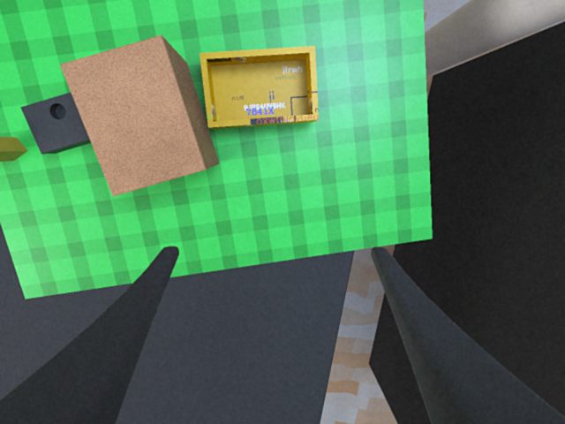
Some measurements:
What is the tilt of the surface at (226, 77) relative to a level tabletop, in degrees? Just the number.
0
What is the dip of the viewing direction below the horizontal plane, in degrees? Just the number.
78
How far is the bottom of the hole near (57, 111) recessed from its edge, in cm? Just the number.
1.1
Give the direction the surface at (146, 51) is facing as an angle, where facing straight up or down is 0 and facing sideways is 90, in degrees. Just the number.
0
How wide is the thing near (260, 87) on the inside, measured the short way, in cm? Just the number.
6.4
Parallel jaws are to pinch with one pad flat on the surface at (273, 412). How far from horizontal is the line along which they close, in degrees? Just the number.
90
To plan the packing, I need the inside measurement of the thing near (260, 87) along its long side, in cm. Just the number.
11.1
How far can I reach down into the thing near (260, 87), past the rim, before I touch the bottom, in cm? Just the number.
3.2
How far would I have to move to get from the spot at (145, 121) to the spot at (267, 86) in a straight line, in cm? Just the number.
15.4
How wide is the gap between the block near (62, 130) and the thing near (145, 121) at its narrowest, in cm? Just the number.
3.0
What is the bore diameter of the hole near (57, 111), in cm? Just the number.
1.7
